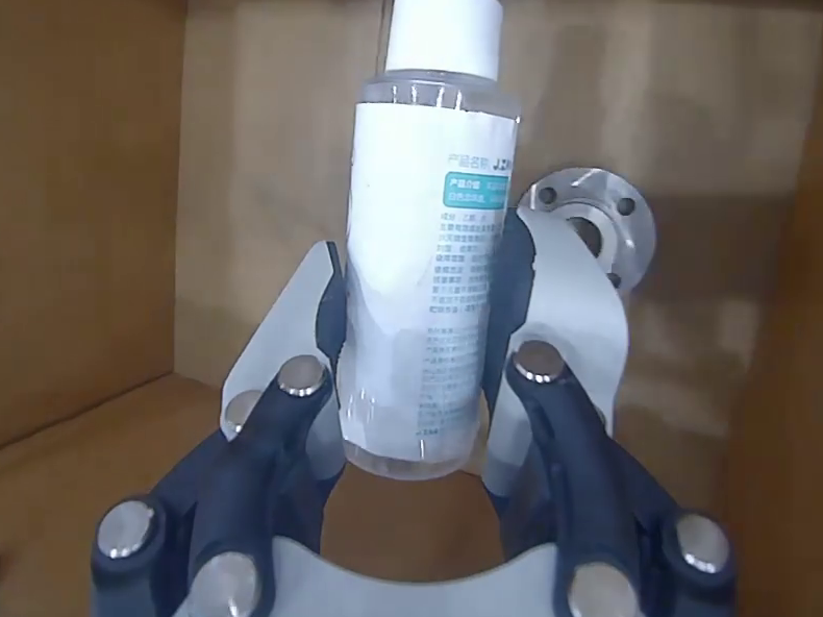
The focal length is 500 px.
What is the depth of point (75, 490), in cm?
19.0
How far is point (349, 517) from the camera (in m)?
0.21
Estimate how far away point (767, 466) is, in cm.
15.3
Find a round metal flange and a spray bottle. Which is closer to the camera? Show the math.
Round metal flange: at (608, 214), depth ~ 19.2 cm
Spray bottle: at (438, 129), depth ~ 9.8 cm
Depths: 9.8 < 19.2
Closer: spray bottle
